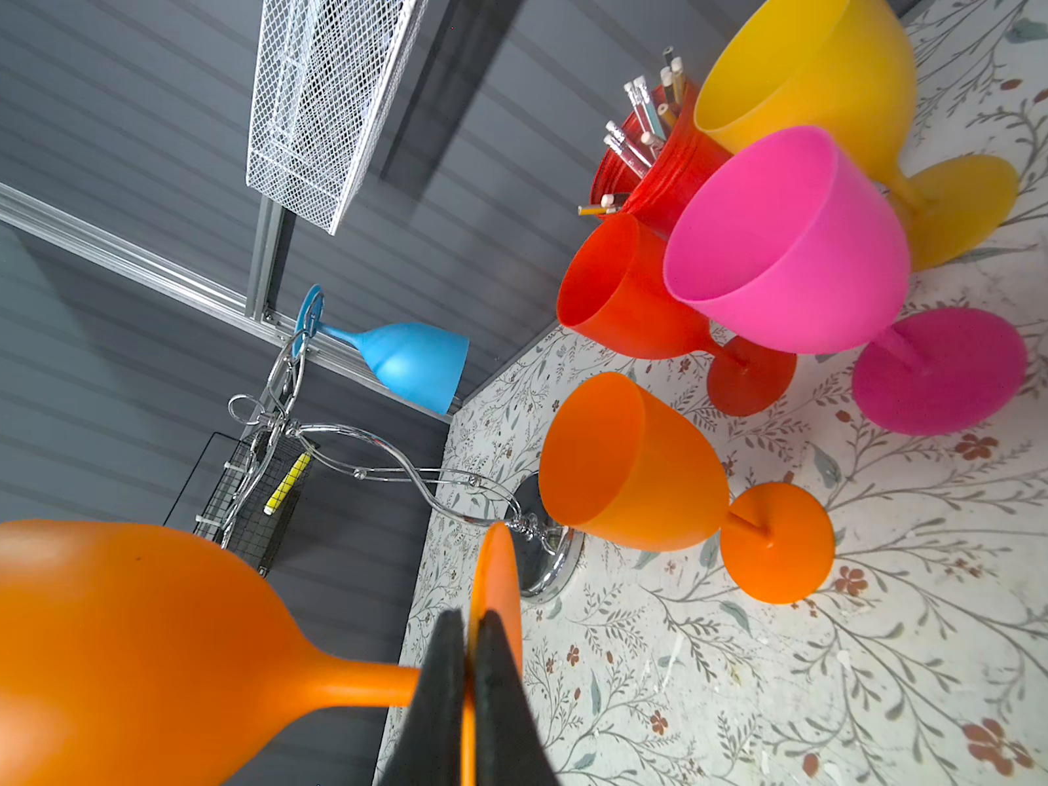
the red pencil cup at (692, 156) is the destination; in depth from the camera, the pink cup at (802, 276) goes farther
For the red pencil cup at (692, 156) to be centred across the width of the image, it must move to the left.
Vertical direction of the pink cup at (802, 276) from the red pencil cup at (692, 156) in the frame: down
